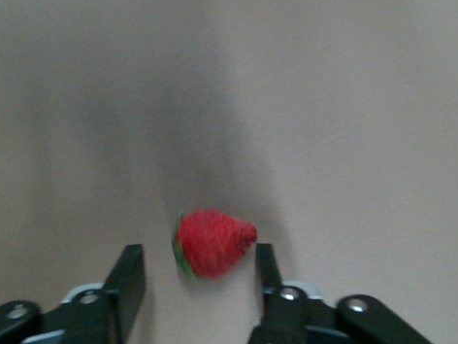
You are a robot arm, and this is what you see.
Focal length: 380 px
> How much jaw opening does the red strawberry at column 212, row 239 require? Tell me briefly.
I'd estimate 3.5 centimetres.
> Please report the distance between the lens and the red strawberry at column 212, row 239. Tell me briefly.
Somewhere near 17.0 centimetres.
